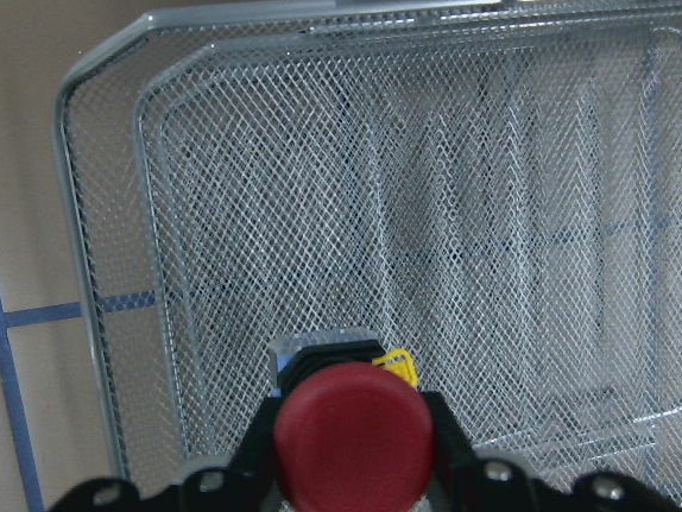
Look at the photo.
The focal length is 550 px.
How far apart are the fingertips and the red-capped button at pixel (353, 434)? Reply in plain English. Estimated at 0.027 meters.
